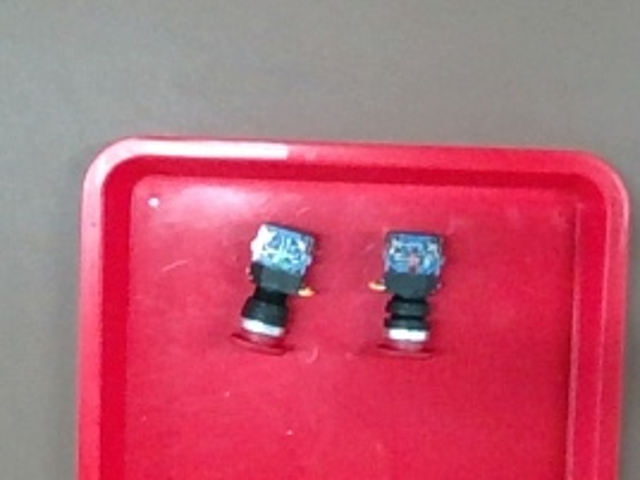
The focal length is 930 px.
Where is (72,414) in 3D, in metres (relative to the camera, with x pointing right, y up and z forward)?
(-0.159, -0.112, 0.608)

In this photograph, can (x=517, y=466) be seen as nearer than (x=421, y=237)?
No

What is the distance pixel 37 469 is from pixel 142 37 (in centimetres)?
28.7

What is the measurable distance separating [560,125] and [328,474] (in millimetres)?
270

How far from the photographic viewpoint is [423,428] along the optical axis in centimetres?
60.0

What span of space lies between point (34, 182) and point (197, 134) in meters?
0.11

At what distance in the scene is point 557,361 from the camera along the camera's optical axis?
0.59 meters

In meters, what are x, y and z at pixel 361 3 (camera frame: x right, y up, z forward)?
(0.027, 0.150, 0.585)

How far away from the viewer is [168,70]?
1.941 ft

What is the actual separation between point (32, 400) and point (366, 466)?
220 millimetres

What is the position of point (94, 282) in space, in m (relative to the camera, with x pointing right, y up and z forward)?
(-0.137, -0.026, 0.574)

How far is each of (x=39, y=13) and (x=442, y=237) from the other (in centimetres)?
29.2

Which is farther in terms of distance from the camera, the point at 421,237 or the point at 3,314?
the point at 3,314

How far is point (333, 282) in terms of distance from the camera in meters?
0.59

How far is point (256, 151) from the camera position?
56.6cm

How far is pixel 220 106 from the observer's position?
1.943ft

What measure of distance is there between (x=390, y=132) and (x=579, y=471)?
0.812ft

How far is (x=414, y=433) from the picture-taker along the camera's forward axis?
600 millimetres

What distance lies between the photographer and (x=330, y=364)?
59.9 centimetres

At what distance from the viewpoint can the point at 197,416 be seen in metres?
0.60
